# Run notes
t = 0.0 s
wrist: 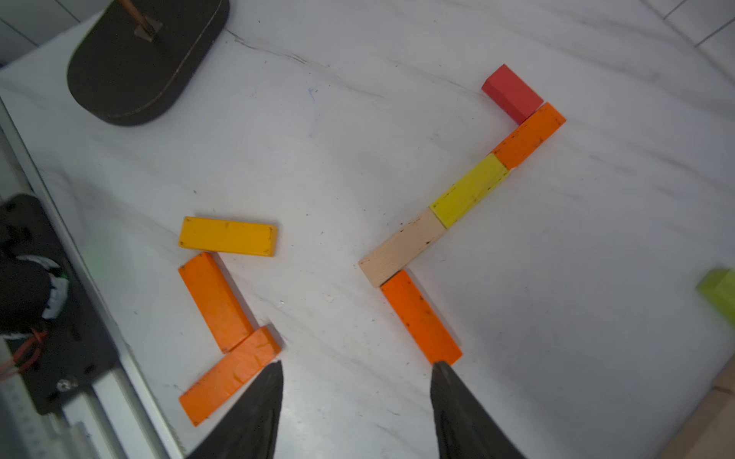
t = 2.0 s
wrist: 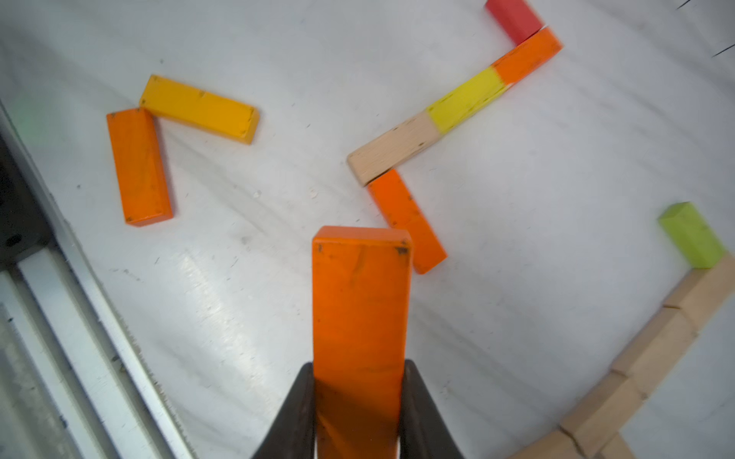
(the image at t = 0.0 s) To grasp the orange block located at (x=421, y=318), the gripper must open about 1 inch.
